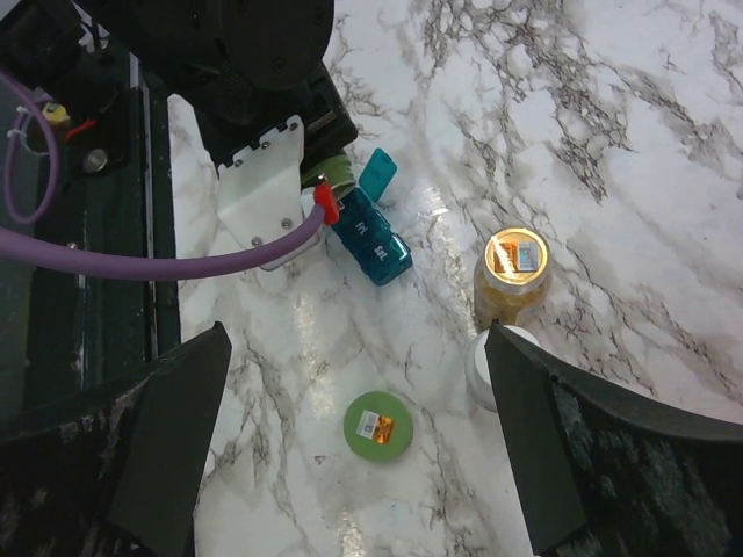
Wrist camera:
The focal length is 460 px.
the green cap at pixel 379,426 along-axis offset from the gripper tips: 2 inches
gripper lateral delta to the amber bottle at pixel 511,273: 3 inches right
remaining end effector advance to the amber bottle at pixel 511,273: 4 inches
